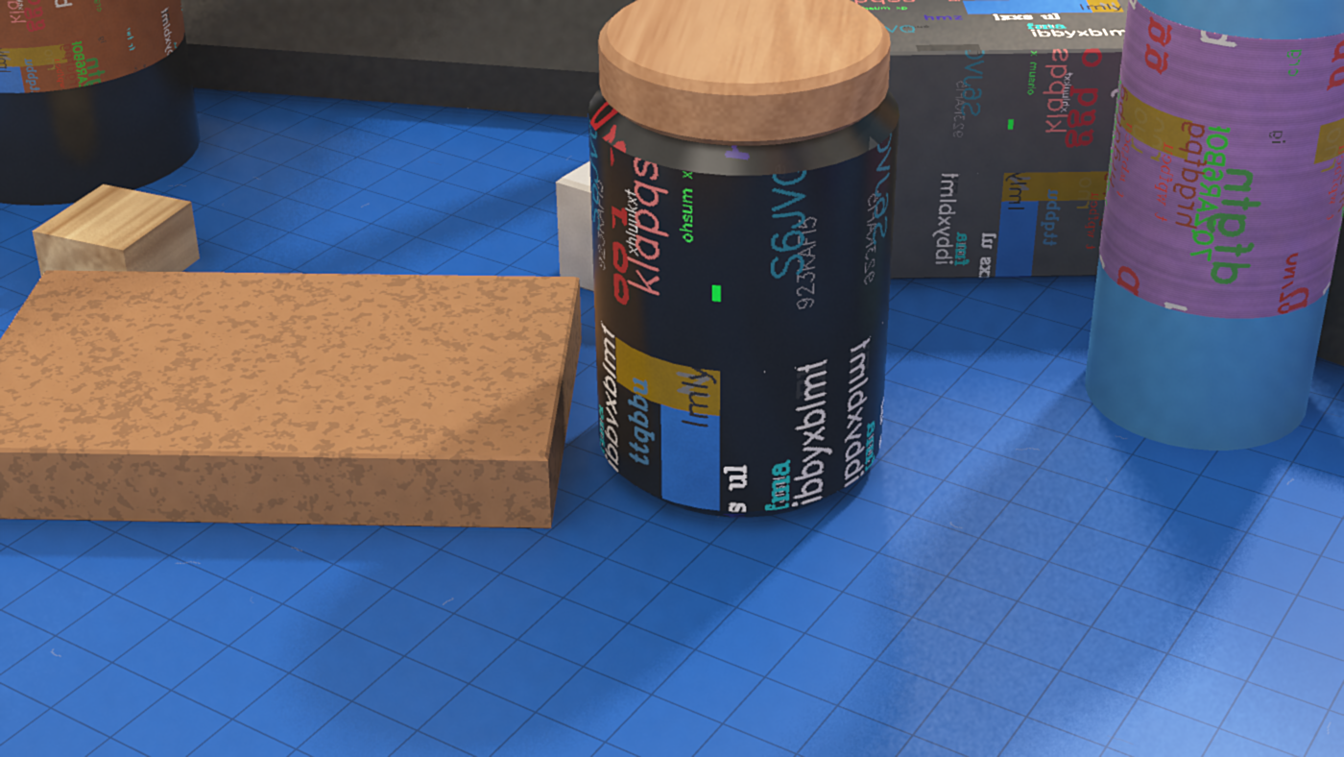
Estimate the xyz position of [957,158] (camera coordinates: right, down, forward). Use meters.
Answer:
(0.084, -0.064, 0.581)

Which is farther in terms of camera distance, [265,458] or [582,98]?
[582,98]

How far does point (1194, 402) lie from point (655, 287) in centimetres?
15.2

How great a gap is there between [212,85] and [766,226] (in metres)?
0.35

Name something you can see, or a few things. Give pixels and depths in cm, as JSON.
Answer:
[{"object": "jar", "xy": [742, 248], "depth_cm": 45.4}]

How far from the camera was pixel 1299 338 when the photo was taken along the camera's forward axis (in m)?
0.51

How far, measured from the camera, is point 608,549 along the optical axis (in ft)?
1.61

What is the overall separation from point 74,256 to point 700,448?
22.3 centimetres

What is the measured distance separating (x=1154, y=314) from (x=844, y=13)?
0.12 meters

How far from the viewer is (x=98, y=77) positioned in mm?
641

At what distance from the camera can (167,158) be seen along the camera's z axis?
26.48 inches

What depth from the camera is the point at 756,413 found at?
1.566ft

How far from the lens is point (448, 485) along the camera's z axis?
0.49 meters

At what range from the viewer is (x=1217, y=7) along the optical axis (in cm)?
46.6

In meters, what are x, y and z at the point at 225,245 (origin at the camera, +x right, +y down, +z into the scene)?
(-0.142, -0.042, 0.630)

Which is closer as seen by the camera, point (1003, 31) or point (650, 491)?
point (650, 491)

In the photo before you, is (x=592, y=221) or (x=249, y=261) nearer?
(x=592, y=221)

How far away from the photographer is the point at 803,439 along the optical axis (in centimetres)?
48.4
